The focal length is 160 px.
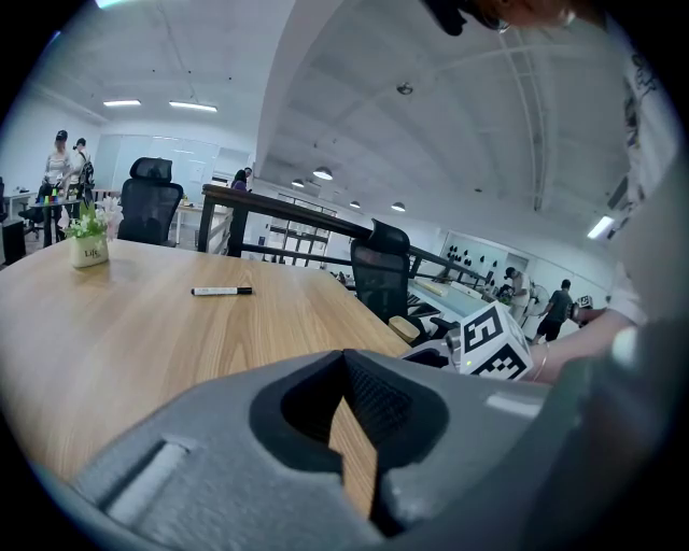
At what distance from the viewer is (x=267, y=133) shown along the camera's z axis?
93.32 inches

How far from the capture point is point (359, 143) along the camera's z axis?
3515 millimetres

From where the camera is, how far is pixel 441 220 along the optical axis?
498.7 centimetres

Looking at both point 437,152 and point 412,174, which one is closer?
point 437,152

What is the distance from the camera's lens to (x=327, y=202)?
6530 millimetres

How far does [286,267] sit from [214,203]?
1.370 feet

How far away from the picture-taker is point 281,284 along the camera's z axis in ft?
1.646

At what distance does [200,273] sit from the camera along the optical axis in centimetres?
37.5

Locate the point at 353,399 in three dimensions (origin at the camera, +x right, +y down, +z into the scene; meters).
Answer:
(0.006, 0.079, 0.084)

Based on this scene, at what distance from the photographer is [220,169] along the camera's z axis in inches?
128.82

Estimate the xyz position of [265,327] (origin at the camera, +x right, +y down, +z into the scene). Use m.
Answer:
(-0.157, 0.112, 0.295)

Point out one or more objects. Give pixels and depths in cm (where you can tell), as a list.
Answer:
- small potted plant (88, 235)
- black-capped marker (221, 290): 33.0 cm

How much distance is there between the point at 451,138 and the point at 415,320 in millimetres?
3806

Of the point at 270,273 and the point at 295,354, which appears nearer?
the point at 295,354

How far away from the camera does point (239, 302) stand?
334 mm

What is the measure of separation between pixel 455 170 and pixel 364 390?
198.32 inches

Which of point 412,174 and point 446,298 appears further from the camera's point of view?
point 412,174

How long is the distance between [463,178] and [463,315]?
452.8cm
